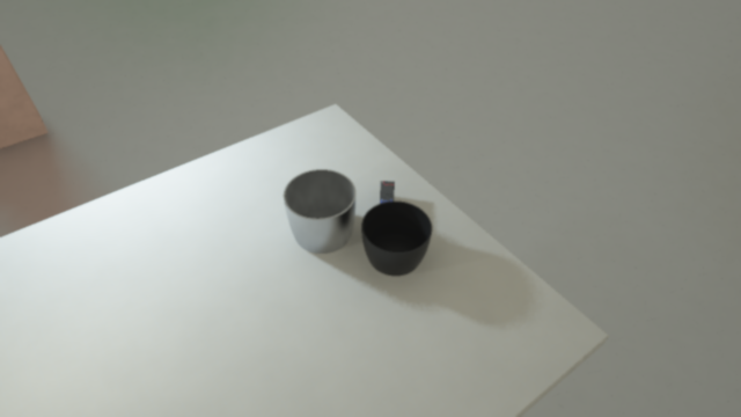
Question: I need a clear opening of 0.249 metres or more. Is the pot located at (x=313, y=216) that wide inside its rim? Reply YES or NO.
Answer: NO.

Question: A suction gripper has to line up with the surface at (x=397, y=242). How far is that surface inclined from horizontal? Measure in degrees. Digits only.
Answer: 0

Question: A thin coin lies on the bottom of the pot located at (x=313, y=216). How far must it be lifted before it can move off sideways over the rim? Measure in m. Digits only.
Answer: 0.089

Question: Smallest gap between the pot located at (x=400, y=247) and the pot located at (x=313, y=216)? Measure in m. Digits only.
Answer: 0.019

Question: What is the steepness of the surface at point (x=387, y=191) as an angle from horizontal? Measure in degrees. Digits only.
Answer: 0

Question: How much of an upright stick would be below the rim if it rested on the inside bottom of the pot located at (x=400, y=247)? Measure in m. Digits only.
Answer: 0.071

